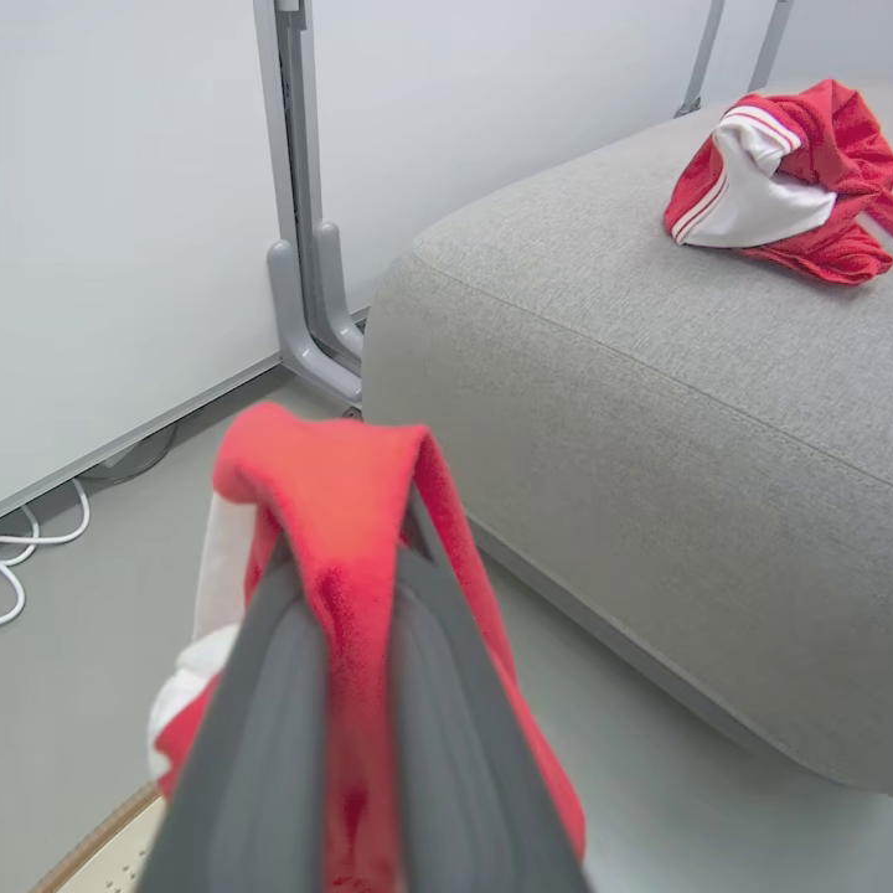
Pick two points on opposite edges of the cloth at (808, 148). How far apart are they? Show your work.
Physical size ≈ 12.4 cm
Edges: (779, 262), (826, 80)
Apparent size = sqrt((826 - 779)^2 + (262 - 80)^2) = 188 px
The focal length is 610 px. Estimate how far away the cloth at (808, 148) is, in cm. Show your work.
Distance = focal length * physical size / apparent size = 610 * 12.4 / 188 = 40.2 cm
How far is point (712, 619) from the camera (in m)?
0.41
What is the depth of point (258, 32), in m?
0.62
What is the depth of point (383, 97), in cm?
77.2
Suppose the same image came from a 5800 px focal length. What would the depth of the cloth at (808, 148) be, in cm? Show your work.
Distance = focal length * physical size / apparent size = 5800 * 12.4 / 188 = 382.6 cm
